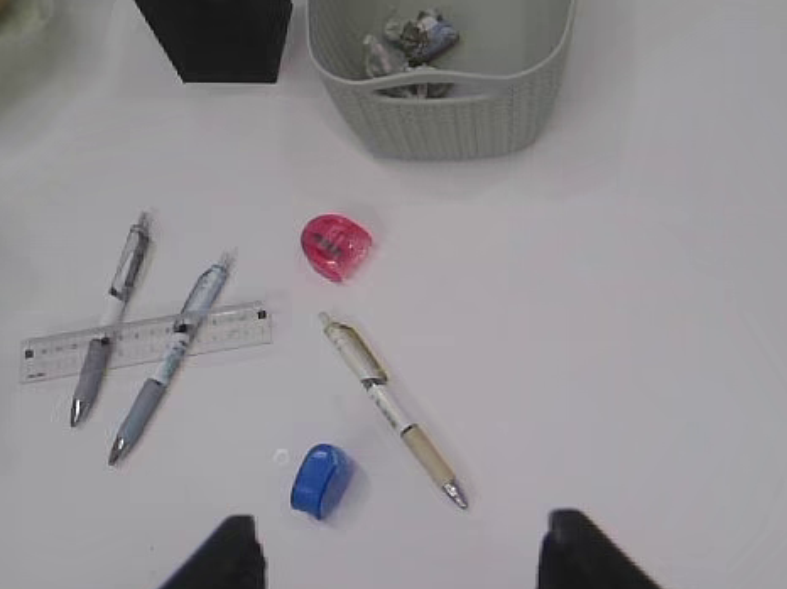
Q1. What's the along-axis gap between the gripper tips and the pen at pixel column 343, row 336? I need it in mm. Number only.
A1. 360

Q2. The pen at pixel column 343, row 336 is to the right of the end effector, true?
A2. no

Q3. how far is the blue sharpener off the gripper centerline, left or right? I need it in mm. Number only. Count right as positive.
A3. -34

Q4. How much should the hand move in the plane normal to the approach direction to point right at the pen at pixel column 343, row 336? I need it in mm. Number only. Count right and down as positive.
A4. (-26, 118)

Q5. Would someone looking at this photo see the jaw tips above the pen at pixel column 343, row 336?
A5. no

